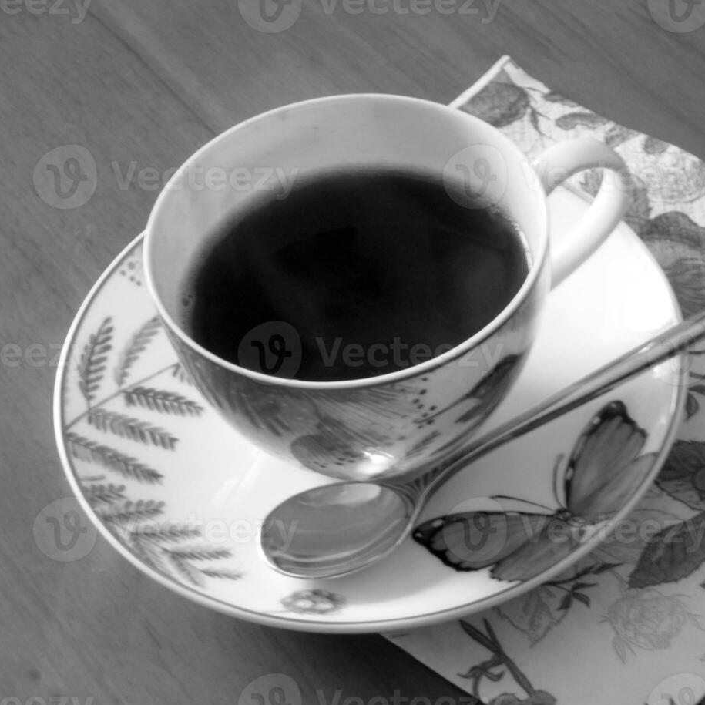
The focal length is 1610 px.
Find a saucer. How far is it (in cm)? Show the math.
Pixel: (236, 486)
Edges: (75, 481), (673, 431)
Apparent size = √((673 - 75)² + (481 - 431)²) = 600 px
True size ≈ 13.5 cm
Distance from the camera = focal length · true size / apparent size = 1610 · 13.5 / 600 = 36.2 cm
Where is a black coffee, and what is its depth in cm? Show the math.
Pixel: (352, 276)
Edges: (186, 298), (528, 253)
Apparent size = √((528 - 186)² + (298 - 253)²) = 345 px
True size ≈ 7.9 cm
Distance from the camera = focal length · true size / apparent size = 1610 · 7.9 / 345 = 36.9 cm
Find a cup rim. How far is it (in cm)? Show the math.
Pixel: (384, 377)
Edges: (142, 265), (547, 226)
Apparent size = √((547 - 142)² + (265 - 226)²) = 407 px
True size ≈ 8.4 cm
Distance from the camera = focal length · true size / apparent size = 1610 · 8.4 / 407 = 33.2 cm
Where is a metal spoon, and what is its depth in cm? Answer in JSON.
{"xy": [394, 512], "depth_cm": 35.3}
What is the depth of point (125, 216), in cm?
42.7
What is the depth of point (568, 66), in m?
0.449
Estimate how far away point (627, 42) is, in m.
0.455
